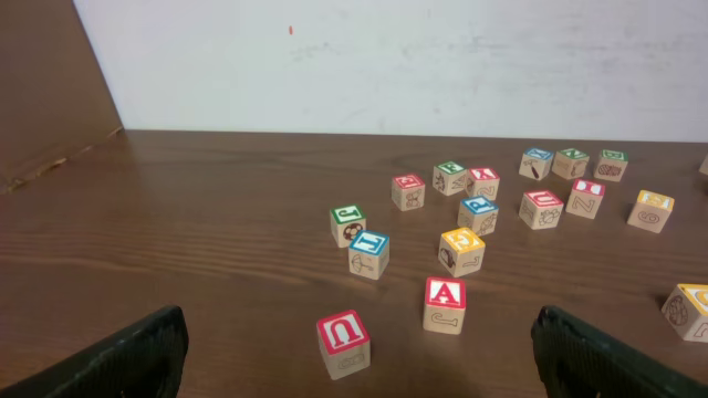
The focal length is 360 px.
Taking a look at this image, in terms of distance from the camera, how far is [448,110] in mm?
582

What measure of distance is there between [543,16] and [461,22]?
0.111 m

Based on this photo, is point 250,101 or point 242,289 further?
point 250,101

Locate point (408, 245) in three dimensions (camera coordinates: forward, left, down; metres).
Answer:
(0.372, -0.054, 0.048)

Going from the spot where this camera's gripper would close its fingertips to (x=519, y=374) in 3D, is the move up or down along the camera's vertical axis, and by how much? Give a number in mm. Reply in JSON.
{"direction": "down", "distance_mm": 90}

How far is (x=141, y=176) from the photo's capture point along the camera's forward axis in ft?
1.707

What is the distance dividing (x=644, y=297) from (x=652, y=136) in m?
0.391

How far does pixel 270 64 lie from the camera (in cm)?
58.0

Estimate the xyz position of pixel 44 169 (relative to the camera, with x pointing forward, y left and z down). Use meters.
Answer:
(0.542, 0.475, -0.046)

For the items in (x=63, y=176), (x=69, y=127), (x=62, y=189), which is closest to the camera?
(x=62, y=189)

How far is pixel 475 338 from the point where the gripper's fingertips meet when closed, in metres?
0.218

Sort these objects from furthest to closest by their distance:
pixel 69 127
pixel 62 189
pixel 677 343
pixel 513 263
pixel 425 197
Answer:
pixel 69 127, pixel 62 189, pixel 425 197, pixel 513 263, pixel 677 343

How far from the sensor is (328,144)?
59.3 cm

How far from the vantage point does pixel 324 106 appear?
60.6cm

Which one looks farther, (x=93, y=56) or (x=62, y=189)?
(x=93, y=56)

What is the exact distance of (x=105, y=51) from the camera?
0.600 m

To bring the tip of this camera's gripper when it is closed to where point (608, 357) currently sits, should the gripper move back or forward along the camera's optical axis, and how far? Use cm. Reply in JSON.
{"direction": "back", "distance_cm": 2.8}

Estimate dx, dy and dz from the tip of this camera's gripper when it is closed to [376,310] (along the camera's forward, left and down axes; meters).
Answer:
(0.209, -0.018, 0.060)

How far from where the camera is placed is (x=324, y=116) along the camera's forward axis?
2.018 feet

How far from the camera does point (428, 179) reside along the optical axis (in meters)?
0.485

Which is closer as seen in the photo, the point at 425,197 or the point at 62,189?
the point at 425,197

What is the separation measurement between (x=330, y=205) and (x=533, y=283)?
23.6 cm

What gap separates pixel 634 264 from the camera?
33.9 cm

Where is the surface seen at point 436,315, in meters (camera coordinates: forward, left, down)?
(0.274, -0.061, 0.089)

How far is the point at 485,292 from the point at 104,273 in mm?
364

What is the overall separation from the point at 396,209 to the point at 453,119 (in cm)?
24.3

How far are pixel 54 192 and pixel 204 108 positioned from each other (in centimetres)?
25.6
